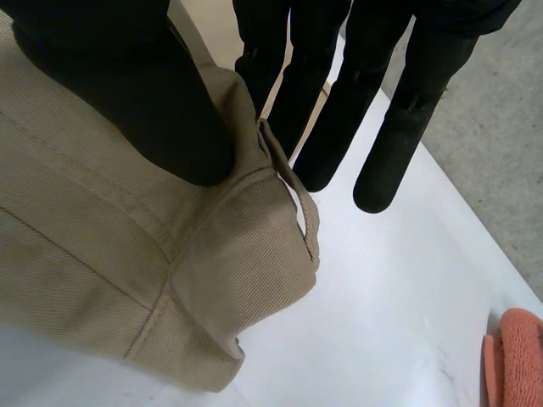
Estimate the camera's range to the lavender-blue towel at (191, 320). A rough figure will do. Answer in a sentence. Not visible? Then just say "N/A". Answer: N/A
Point to the salmon-coloured towel, then give the depth in millimetres. Not visible? Then just say "N/A". Answer: (517, 359), 288 millimetres
How much distance separates the camera from the garment at (127, 254)? A rough figure will do. Answer in a sentence. Not visible? Then just say "N/A". Answer: The garment at (127, 254) sits 133 millimetres from the camera.
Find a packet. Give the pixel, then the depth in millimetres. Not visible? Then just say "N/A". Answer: N/A
